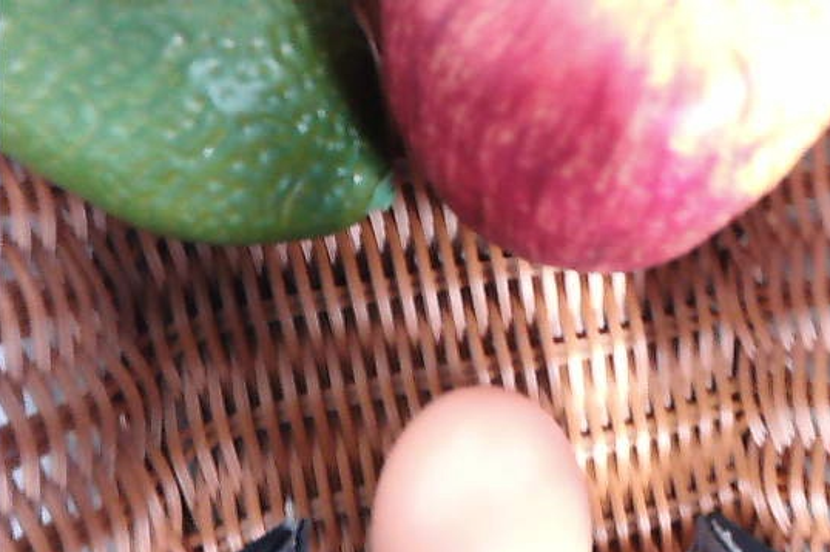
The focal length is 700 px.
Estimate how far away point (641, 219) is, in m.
0.096
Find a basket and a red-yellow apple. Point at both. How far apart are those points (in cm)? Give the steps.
Basket: at (642, 372), depth ~ 16.1 cm
Red-yellow apple: at (614, 124), depth ~ 8.5 cm
Gap in the image plane ~ 3.5 cm
Depth gap = 16.1 - 8.5 = 7.6 cm
Distance = sqrt(gap in the image plane**2 + depth gap**2) = sqrt(3.5**2 + 7.6**2) = 8.4 cm
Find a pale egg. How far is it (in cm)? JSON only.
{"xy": [482, 531], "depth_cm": 12.3}
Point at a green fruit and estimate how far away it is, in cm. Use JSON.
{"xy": [181, 117], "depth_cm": 10.0}
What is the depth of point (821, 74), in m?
0.090
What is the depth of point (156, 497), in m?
0.149
